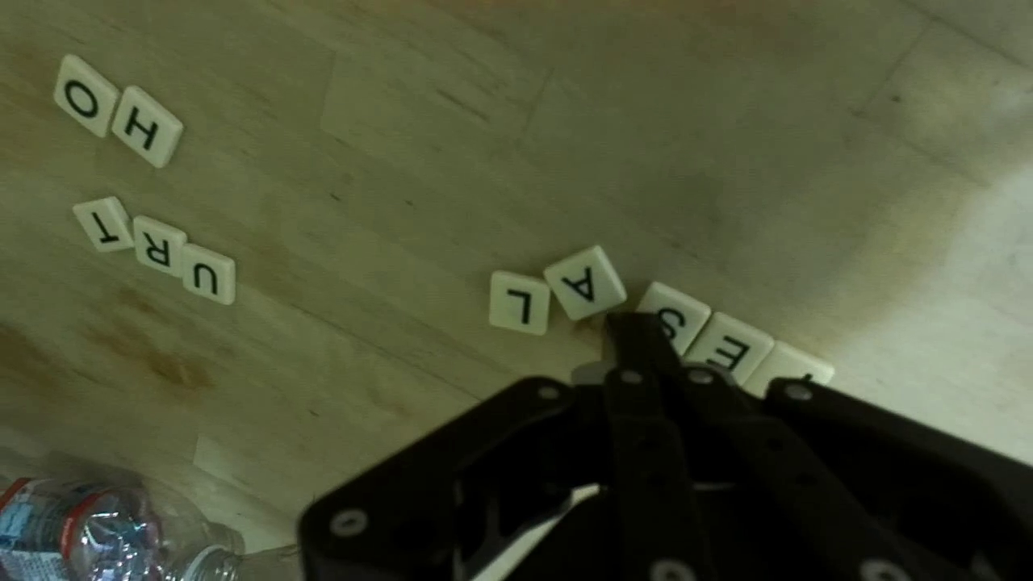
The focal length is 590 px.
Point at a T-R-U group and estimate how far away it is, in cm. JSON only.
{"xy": [159, 244], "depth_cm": 20.7}
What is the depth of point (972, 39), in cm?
12.5
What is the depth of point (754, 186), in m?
0.152
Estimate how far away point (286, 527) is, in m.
0.282
